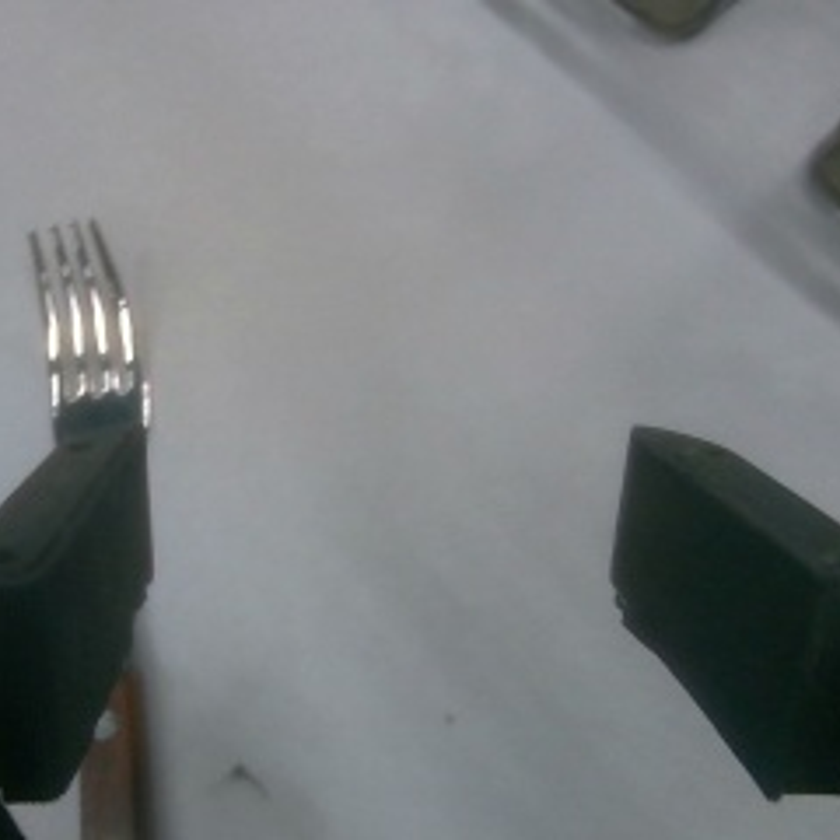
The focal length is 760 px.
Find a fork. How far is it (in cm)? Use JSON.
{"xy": [96, 376], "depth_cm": 19.2}
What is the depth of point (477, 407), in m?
0.183
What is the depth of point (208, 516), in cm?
18.2
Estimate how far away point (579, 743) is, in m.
0.163
